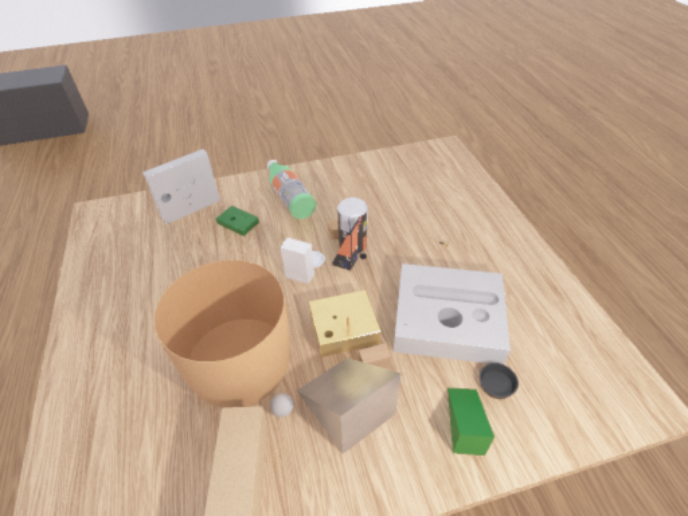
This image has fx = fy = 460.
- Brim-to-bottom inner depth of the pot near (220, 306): 16 cm
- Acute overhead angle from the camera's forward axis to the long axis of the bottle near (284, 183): 27°
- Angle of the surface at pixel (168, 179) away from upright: 1°
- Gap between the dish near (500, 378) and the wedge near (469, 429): 1 cm
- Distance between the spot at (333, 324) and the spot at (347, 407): 23 cm
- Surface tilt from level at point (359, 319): 0°
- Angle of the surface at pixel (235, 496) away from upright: 90°
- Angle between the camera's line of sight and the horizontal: 46°
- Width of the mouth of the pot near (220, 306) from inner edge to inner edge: 21 cm
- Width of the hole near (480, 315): 3 cm
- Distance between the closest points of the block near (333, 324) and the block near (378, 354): 2 cm
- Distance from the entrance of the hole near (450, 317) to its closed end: 5 cm
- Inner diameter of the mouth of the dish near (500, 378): 6 cm
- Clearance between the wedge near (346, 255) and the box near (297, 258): 5 cm
